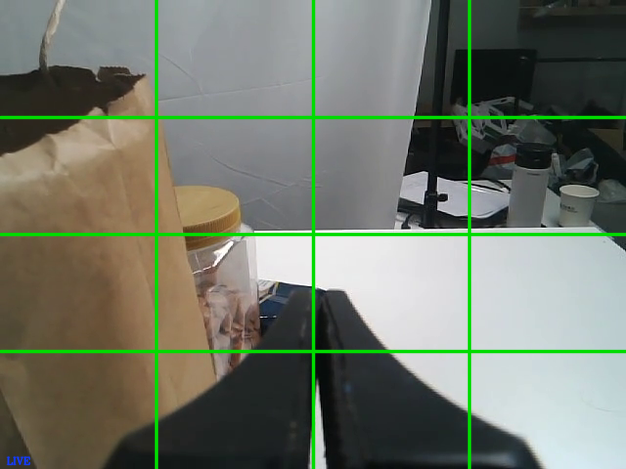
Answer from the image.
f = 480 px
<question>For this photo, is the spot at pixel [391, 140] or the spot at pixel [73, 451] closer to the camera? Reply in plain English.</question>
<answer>The closer one is the spot at pixel [73, 451].</answer>
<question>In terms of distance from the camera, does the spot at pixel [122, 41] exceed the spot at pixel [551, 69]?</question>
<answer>No.</answer>
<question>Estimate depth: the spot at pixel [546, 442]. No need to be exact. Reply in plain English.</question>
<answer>Its depth is about 346 mm.</answer>
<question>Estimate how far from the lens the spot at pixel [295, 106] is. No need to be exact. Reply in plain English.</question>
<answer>Its depth is about 770 mm.</answer>
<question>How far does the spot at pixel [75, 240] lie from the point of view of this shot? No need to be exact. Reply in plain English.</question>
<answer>It's 139 mm away.</answer>
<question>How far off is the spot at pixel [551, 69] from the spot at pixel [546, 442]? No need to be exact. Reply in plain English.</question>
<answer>Best guess: 2060 mm.</answer>
